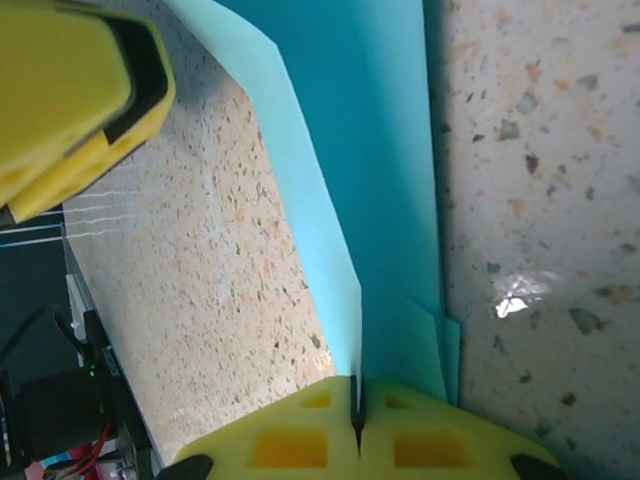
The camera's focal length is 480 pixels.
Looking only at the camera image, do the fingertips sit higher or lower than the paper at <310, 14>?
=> The fingertips are lower in the camera image.
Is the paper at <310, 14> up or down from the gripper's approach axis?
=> Shift up.
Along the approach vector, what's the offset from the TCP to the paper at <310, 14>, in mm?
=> I'd say 25 mm.
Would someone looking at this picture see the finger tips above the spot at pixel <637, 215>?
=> No.
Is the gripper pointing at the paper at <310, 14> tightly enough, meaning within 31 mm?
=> no
